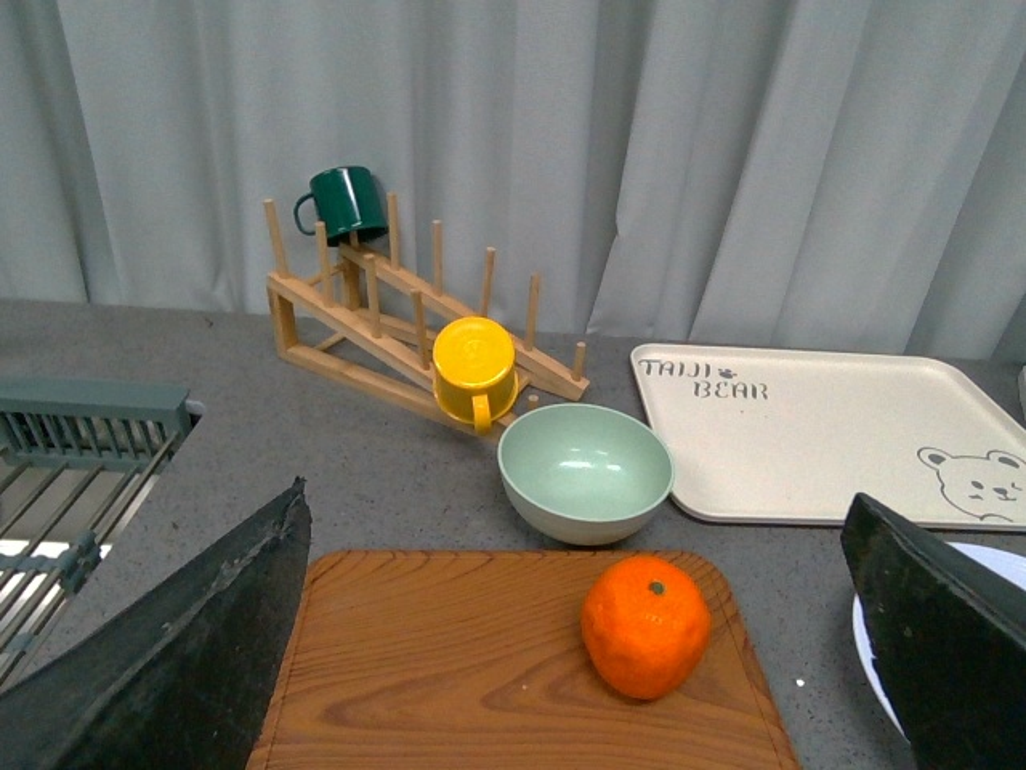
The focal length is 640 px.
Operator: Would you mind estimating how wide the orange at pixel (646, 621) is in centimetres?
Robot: Close to 7.1 cm.
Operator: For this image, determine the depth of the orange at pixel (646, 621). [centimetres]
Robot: Around 35.1 cm.
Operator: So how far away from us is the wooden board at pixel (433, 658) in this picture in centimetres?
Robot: That's 39.7 cm.
